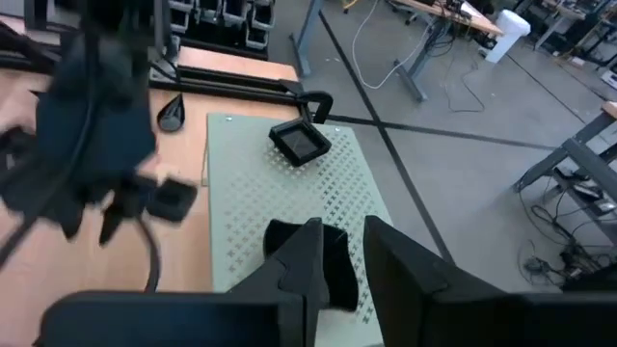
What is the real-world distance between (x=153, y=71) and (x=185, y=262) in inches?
16.71

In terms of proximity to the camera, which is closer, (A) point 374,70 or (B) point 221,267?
(B) point 221,267

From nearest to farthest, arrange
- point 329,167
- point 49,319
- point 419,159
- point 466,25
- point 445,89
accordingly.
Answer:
point 49,319 → point 329,167 → point 419,159 → point 466,25 → point 445,89

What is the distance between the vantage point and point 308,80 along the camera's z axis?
2.531 m

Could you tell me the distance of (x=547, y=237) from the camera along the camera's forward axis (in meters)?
2.184

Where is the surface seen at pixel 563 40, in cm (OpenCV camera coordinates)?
(448.4, -240.4, 545.7)

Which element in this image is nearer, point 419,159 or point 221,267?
point 221,267

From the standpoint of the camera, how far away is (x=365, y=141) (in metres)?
2.230

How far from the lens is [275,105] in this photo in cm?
74.5

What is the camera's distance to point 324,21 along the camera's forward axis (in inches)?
135.03

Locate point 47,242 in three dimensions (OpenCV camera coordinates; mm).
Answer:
(-340, 86, 402)

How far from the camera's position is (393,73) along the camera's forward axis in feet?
10.237

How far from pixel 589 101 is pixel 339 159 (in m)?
5.990

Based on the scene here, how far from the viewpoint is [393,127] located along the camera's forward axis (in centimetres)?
246.6

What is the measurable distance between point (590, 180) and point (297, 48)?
253.0 cm

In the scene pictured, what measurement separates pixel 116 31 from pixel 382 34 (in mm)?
3989

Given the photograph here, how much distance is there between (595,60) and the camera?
5.347m

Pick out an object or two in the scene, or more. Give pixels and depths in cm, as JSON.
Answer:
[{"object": "larger dish", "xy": [332, 270], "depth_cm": 32.1}]
